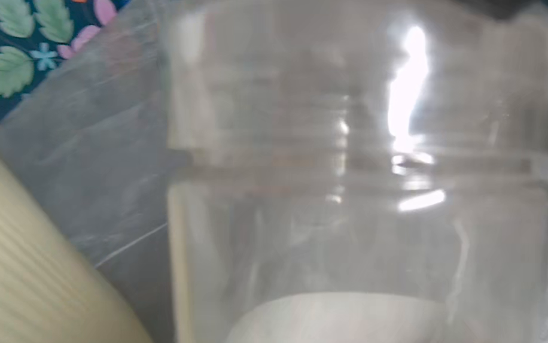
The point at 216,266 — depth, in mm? 69 millimeters.
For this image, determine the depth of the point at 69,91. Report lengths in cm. 60.9 centimeters.
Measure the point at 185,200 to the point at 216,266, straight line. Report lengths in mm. 11 millimeters.
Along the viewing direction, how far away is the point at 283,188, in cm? 6.1 centimeters.
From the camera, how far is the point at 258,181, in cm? 6.3 centimeters.
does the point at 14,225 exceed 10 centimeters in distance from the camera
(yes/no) Yes.
